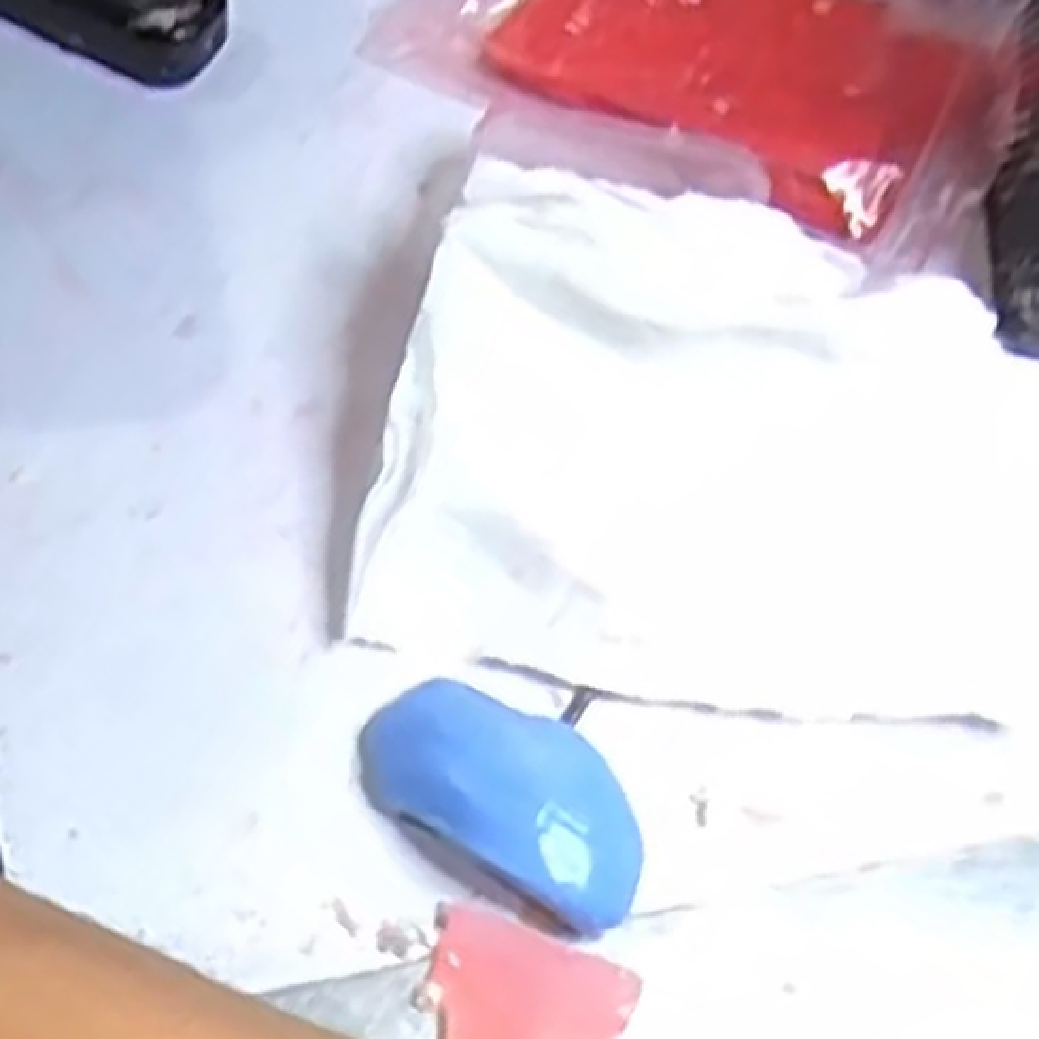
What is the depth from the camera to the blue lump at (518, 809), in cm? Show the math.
Edges: (375, 711), (640, 883)
Actual size across the view ≈ 4.7 cm
Apparent size = √((640 - 375)² + (883 - 711)²) = 316 px
Focal length ≈ 1490 px
Depth = focal length · actual size / apparent size = 1490 · 4.7 / 316 = 22.2 cm
